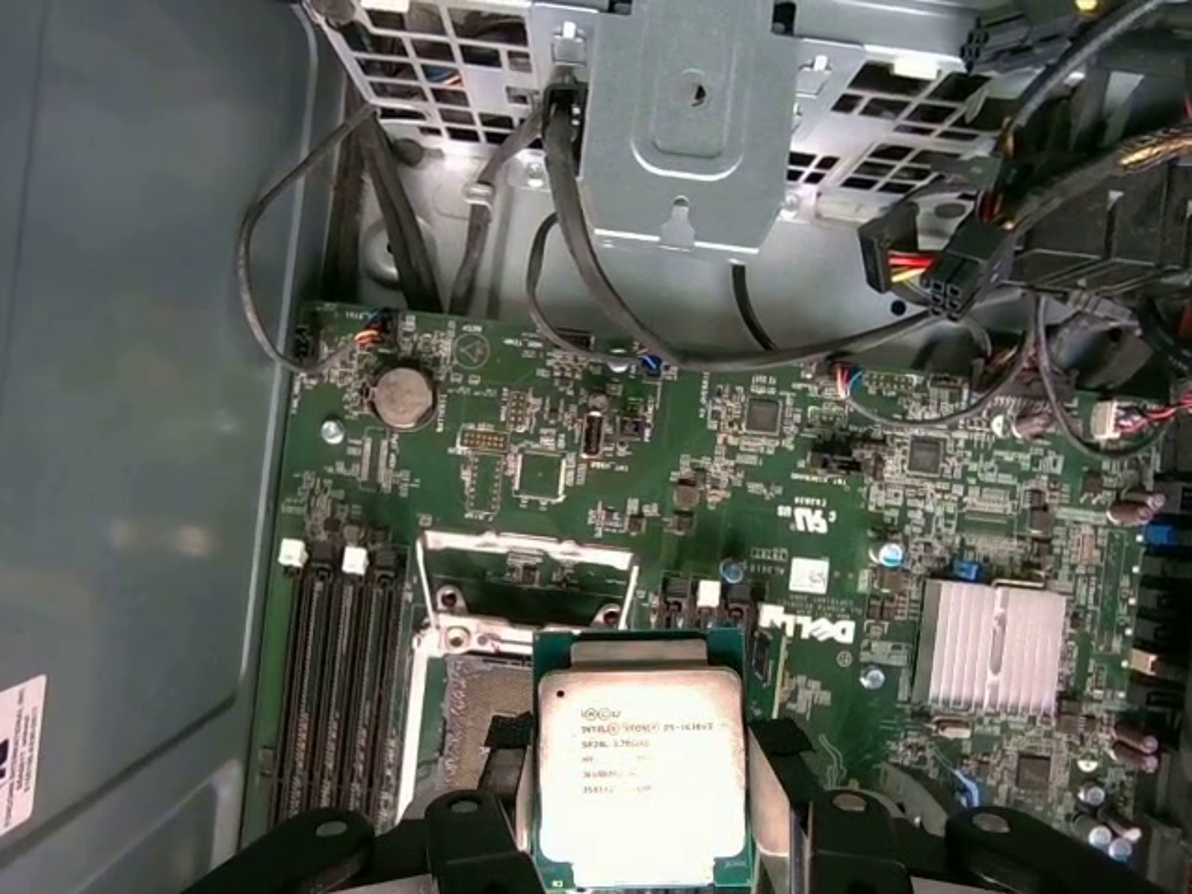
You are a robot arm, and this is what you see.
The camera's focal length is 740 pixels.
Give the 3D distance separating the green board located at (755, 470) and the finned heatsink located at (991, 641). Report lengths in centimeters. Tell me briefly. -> Straight line: 9.8 cm.
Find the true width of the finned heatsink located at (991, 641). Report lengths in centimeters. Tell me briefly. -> Close to 4.7 cm.
